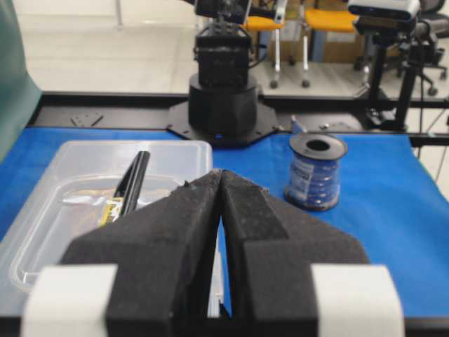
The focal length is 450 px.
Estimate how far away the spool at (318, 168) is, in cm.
60.3
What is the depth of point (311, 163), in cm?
58.5
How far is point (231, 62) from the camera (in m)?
0.72
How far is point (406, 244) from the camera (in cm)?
9.2
